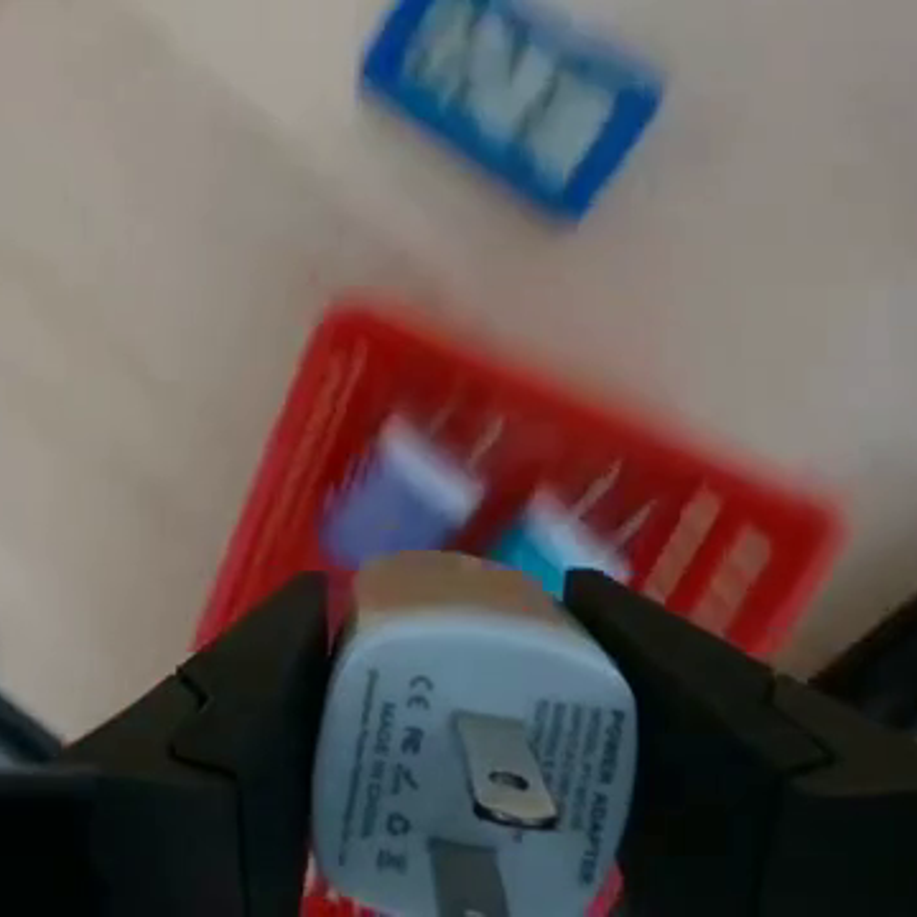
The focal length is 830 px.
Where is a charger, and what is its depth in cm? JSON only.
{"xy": [475, 760], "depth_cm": 7.3}
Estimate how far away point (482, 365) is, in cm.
21.4
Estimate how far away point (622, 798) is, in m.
0.077
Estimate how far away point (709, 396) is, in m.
0.216
